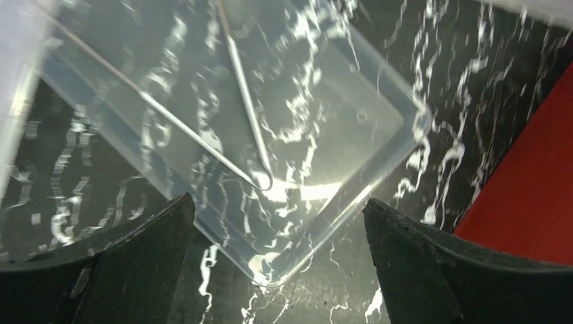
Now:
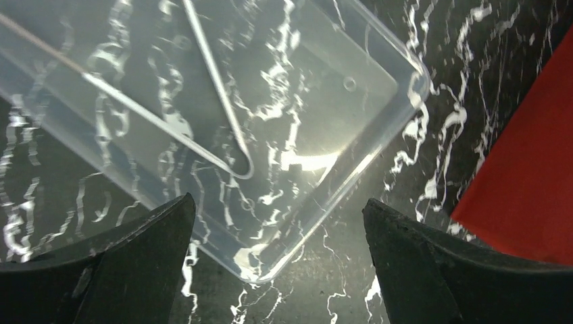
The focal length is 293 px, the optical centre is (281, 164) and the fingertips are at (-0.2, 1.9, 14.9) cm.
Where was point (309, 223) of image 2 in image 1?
[318, 237]
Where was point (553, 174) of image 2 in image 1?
[537, 206]
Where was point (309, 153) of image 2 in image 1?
[322, 174]
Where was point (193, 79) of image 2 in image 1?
[228, 103]
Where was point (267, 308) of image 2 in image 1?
[275, 314]
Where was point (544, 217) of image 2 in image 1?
[529, 243]
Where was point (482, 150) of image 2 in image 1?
[477, 184]
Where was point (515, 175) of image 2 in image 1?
[505, 206]
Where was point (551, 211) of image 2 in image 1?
[534, 238]
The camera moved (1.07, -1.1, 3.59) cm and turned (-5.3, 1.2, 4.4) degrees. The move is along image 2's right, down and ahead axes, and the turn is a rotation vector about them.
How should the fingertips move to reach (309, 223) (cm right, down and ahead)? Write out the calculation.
Match in image 1: (318, 237)
Lens distortion: small
Without the rotation = (318, 237) rotated by (5.3, -1.2, -4.4) degrees = (316, 206)
Parallax in y = 206 - 223 = -17 px
Pixels from centre = 206 - 164 = 42 px
Depth = (focal length × move down - pixels from centre × move ahead) / parallax = (293 × (-1.1) - 42 × 3.59) / (-17) = (-322.3 - 150.78) / (-17) = -473.08 / (-17) = 27.8 cm
Right of the camera = (x - centre x) × depth / focal length = (309 - 281) × 27.8 / 293 = 2.7 cm
Down from the camera = (y - centre y) × depth / focal length = (223 - 164) × 27.8 / 293 = 5.6 cm
Offset = (right, down, depth) - fingertips = (2.7, 5.6, 27.8) - (-0.2, 1.9, 14.9) = (2.9, 3.7, 12.9) cm
Between the fingers? no
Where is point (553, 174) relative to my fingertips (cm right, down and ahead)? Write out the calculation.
Match in image 1: (537, 206)
Lens distortion: small
Without the rotation = (537, 206) rotated by (5.3, -1.2, -4.4) degrees = (526, 159)
Parallax in x = 526 - 553 = -27 px
Pixels from centre = 526 - 281 = 245 px
Depth = (focal length × move right - pixels from centre × move ahead) / parallax = (293 × 1.07 - 245 × 3.59) / (-27) = (313.51 - 879.55) / (-27) = -566.04 / (-27) = 21.0 cm
Right of the camera ≈ 19.8 cm
Down from the camera ≈ 0.7 cm
Offset = (right, down, depth) - fingertips = (19.8, 0.7, 21.0) - (-0.2, 1.9, 14.9) = (20.0, -1.2, 6.1) cm
Between the fingers? no
